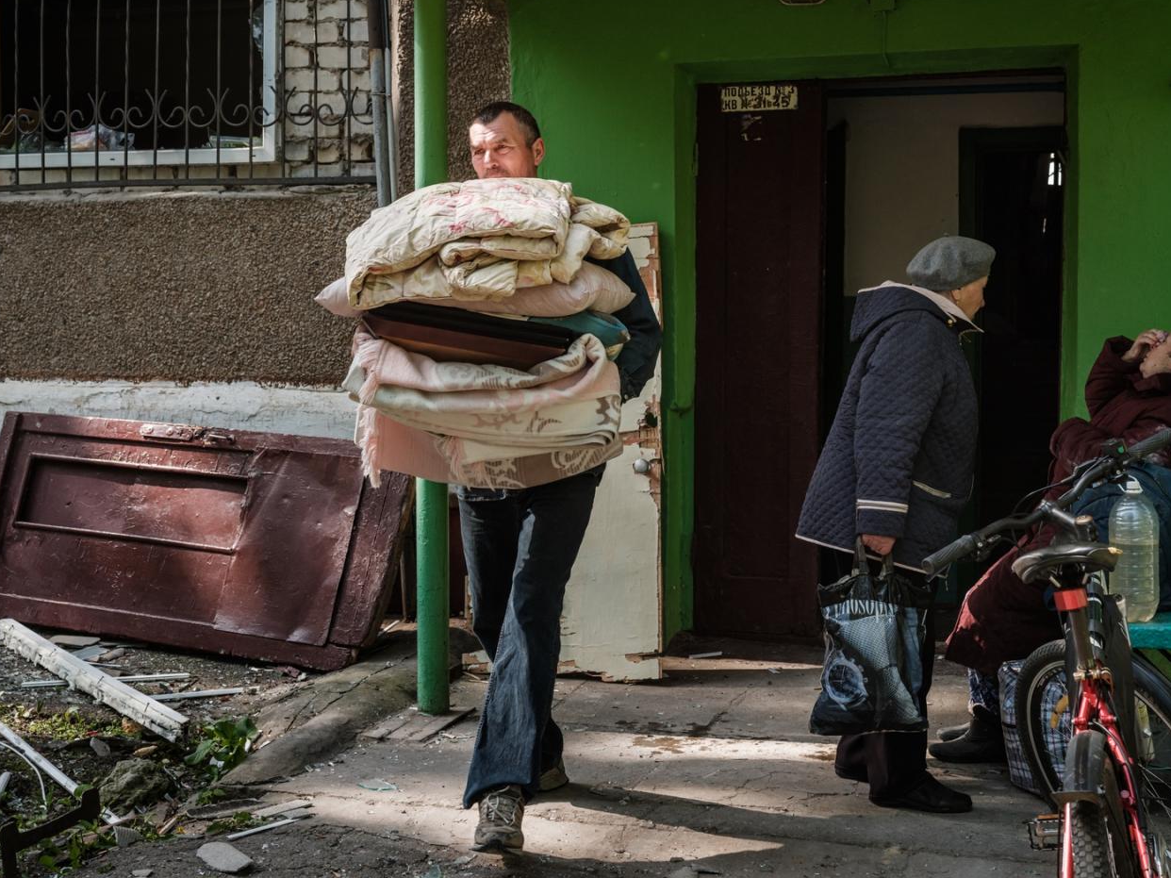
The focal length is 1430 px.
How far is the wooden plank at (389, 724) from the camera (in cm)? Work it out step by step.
Opposite edges: (365, 738), (416, 709)
True size ≈ 20.6 cm
Size in pixels = √((416 − 365)² + (738 − 709)²) = 59 px
Depth = focal length × true size / size in pixels = 1430 × 20.6 / 59 = 499.3 cm
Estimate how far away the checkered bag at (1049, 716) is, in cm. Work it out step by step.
Opposite edges: (1026, 660), (1039, 796)
True size ≈ 39.2 cm
Size in pixels = √((1039 − 1026)² + (796 − 660)²) = 137 px
Depth = focal length × true size / size in pixels = 1430 × 39.2 / 137 = 409.2 cm
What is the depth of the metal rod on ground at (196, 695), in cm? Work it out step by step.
Opposite edges: (154, 699), (256, 688)
True size ≈ 39.4 cm
Size in pixels = √((256 − 154)² + (699 − 688)²) = 103 px
Depth = focal length × true size / size in pixels = 1430 × 39.4 / 103 = 547.0 cm
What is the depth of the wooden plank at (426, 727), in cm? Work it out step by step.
Opposite edges: (388, 739), (475, 708)
True size ≈ 32.3 cm
Size in pixels = √((475 − 388)² + (739 − 708)²) = 92 px
Depth = focal length × true size / size in pixels = 1430 × 32.3 / 92 = 502.1 cm
